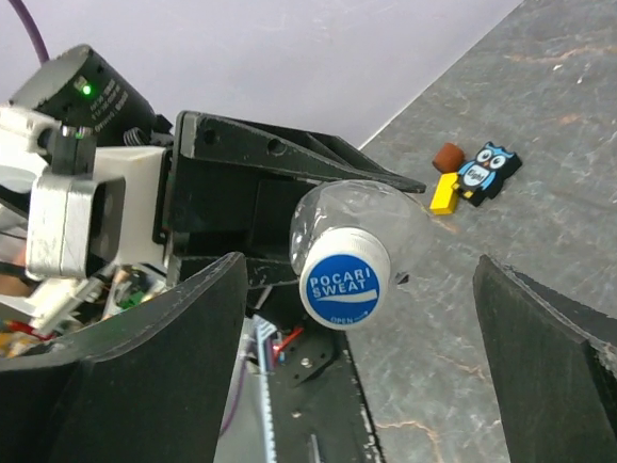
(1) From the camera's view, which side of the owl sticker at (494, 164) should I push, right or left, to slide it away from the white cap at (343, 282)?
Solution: Left
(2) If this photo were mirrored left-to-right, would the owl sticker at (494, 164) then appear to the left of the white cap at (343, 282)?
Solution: Yes
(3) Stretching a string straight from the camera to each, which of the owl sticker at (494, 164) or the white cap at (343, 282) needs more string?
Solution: The owl sticker
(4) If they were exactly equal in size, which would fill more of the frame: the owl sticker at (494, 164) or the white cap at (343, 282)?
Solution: The white cap
